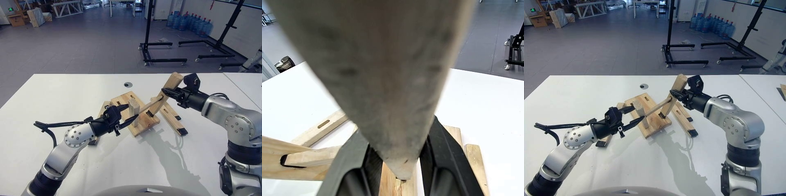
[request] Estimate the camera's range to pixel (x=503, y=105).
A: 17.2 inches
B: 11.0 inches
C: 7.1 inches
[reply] B
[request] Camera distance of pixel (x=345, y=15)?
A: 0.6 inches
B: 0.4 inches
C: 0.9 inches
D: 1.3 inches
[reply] D
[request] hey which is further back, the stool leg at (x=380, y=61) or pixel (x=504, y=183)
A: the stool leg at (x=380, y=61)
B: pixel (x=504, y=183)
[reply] B
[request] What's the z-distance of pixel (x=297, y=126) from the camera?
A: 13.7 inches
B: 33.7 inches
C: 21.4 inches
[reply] A
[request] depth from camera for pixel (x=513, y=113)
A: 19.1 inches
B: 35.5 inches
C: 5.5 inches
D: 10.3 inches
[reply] D
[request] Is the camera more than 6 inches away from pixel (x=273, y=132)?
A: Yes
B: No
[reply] A
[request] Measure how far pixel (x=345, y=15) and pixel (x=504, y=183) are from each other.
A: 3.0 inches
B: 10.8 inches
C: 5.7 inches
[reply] B
